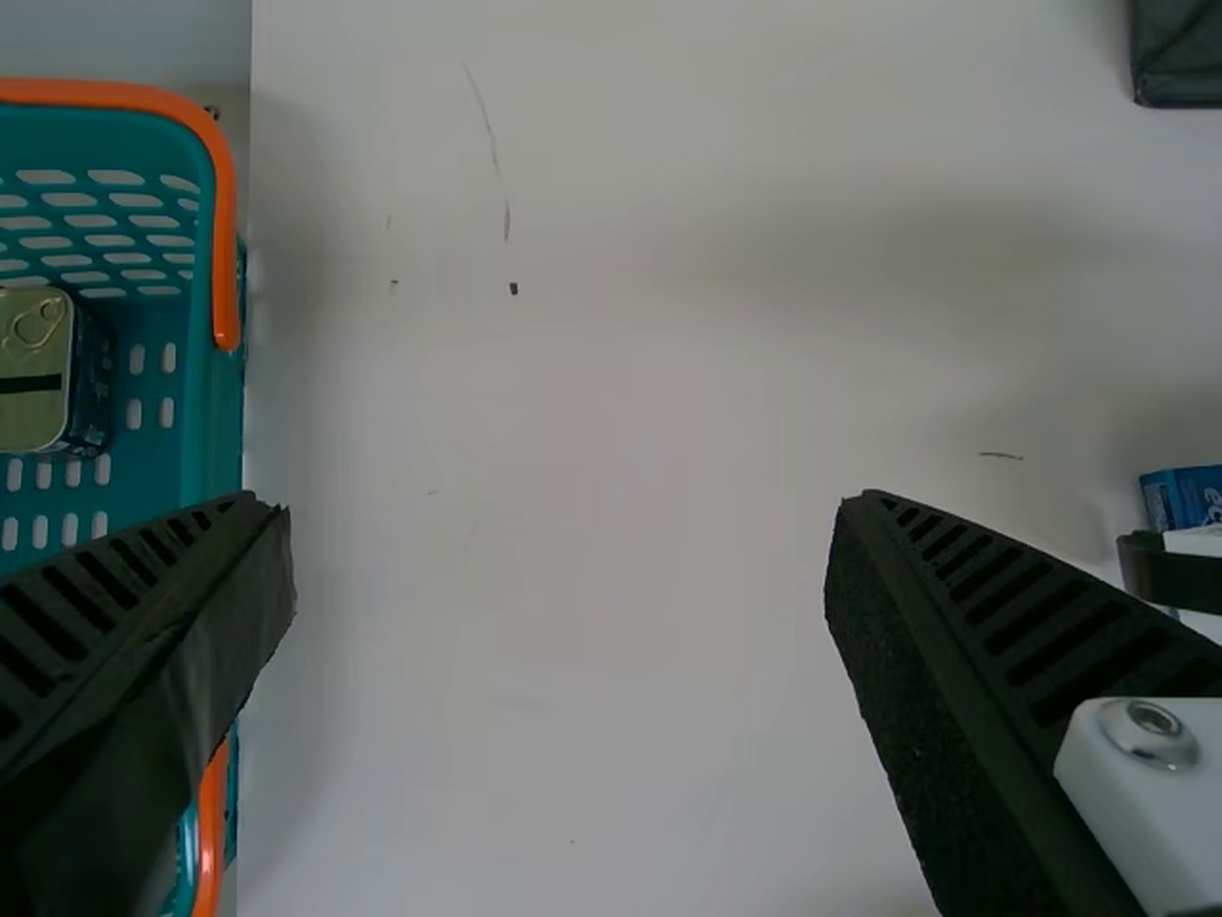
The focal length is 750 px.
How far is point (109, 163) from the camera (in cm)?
35.2
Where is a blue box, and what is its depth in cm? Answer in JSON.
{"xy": [1180, 495], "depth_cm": 35.0}
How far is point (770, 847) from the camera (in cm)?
32.9
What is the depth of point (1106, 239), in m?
0.400
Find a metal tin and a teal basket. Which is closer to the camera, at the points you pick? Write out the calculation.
Metal tin: pixel (58, 352), depth ≈ 43.4 cm
Teal basket: pixel (107, 191), depth ≈ 37.5 cm
Depths: 37.5 < 43.4
Closer: teal basket
